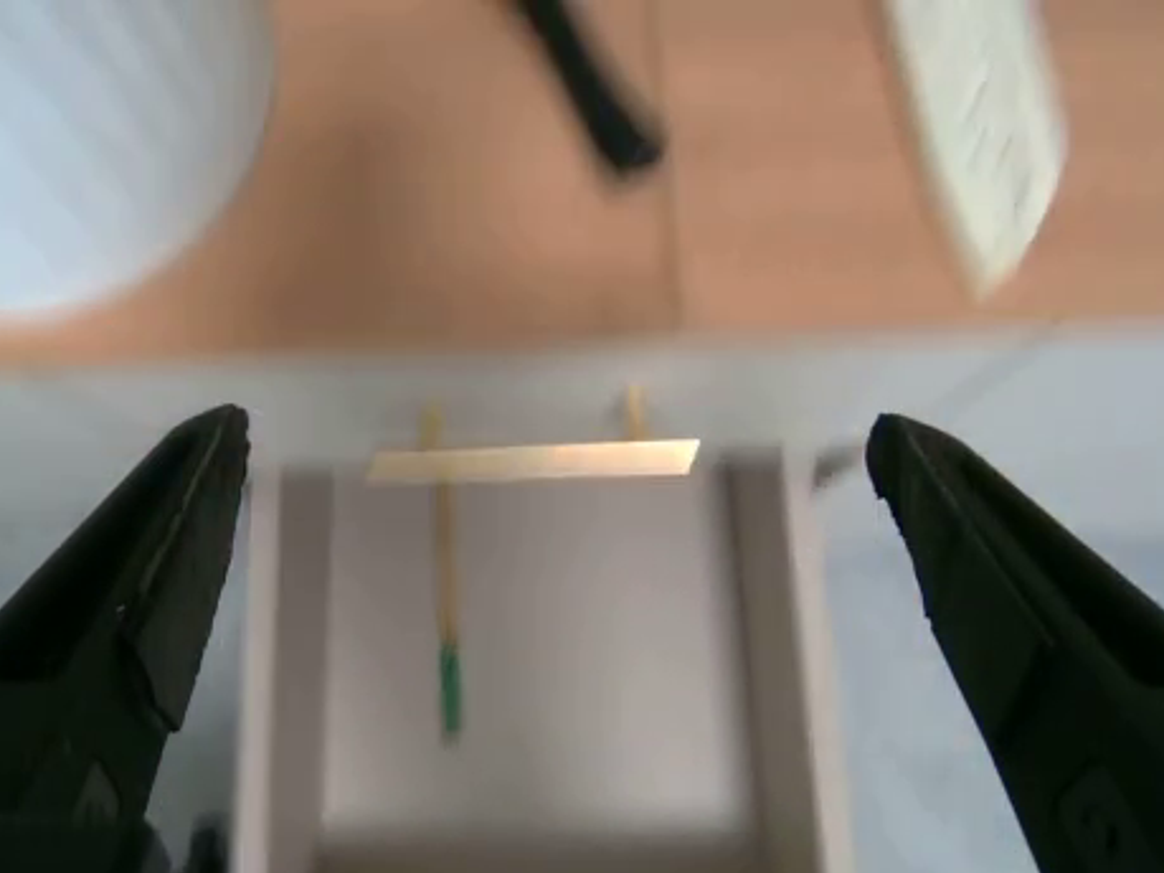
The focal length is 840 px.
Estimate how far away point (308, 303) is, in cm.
27.7
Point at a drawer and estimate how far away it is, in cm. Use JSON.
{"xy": [635, 775], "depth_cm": 62.1}
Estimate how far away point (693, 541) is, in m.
0.660
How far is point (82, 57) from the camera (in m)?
0.195
